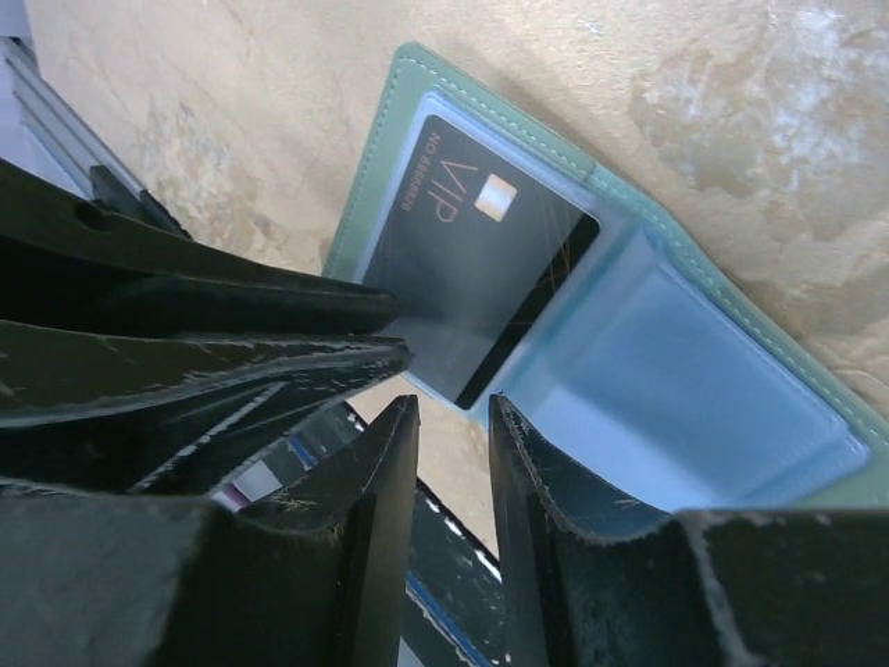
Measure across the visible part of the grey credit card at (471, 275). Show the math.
Actual size: about 5.3 cm
Opposite edges: (386, 218), (535, 318)
Apparent size = sqrt((535 - 386)^2 + (318 - 218)^2) = 179 px
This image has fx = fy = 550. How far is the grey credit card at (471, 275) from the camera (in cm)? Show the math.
Depth = focal length * actual size / apparent size = 550 * 5.3 / 179 = 16.3 cm
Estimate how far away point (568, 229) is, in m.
0.140
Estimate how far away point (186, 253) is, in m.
0.130
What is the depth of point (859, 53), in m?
0.101
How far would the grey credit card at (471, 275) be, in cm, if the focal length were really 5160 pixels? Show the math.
Depth = focal length * actual size / apparent size = 5160 * 5.3 / 179 = 152.8 cm
